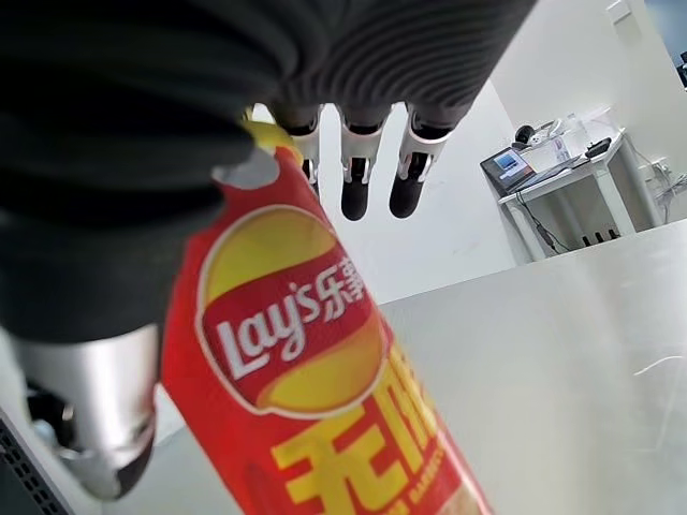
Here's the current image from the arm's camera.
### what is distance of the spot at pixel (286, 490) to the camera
6.6 centimeters

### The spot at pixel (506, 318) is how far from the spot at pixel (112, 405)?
35.5 centimeters

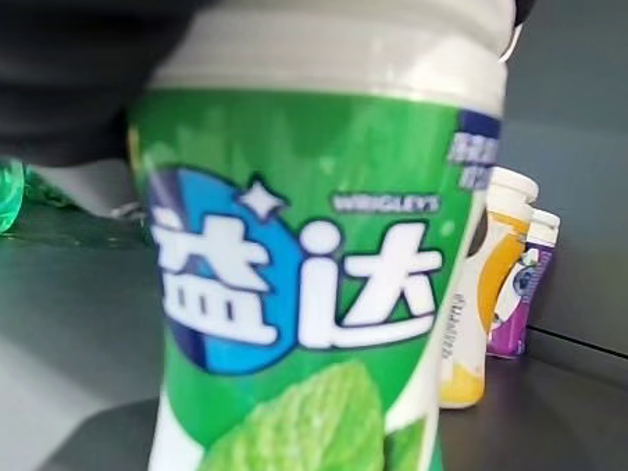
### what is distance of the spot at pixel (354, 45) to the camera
5.1 centimeters

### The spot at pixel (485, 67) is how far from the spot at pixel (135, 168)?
5.2 centimeters

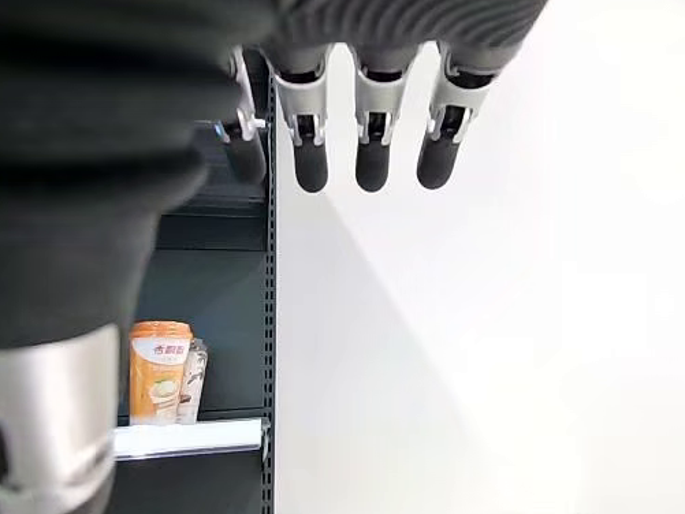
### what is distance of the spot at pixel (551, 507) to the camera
75.9 centimeters

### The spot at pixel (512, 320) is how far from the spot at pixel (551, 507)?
32.9 centimeters

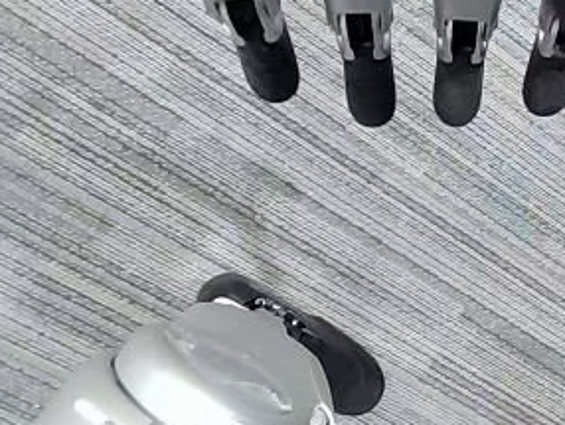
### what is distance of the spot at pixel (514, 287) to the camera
56.5 centimeters

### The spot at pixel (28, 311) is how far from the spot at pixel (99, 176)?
11.9 centimeters

